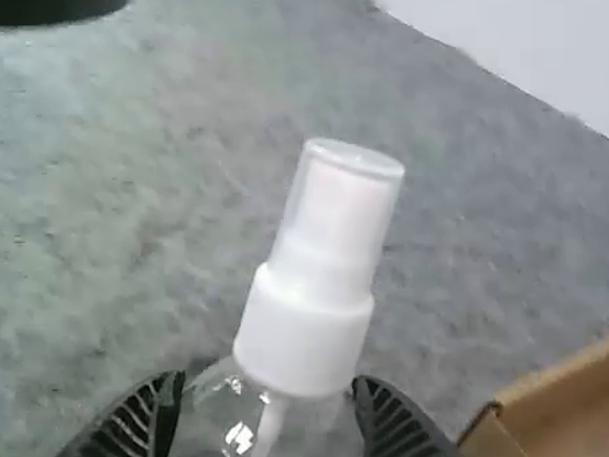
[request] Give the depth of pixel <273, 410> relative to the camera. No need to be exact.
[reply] 11 cm
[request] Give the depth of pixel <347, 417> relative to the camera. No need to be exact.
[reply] 12 cm
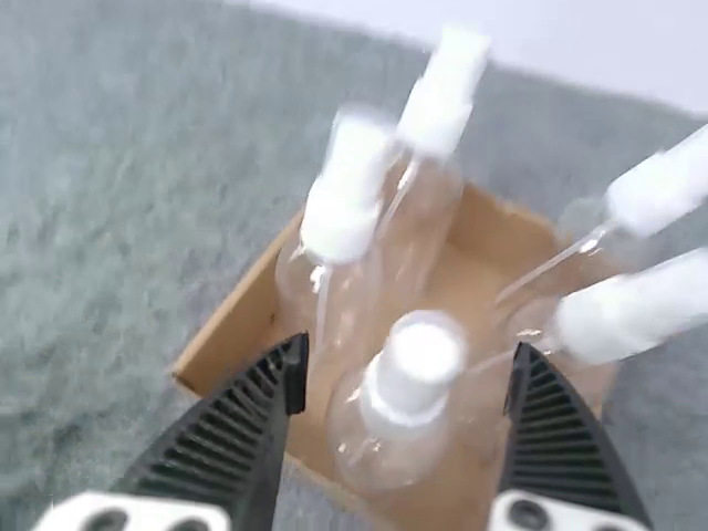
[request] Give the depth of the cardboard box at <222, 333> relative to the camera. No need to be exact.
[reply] 24 cm
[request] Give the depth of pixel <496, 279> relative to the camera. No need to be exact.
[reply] 31 cm
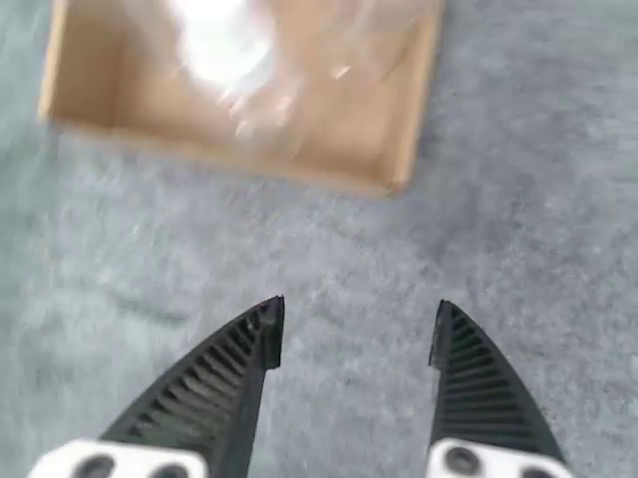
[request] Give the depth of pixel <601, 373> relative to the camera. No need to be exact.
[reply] 24 cm
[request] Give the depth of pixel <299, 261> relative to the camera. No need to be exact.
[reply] 24 cm
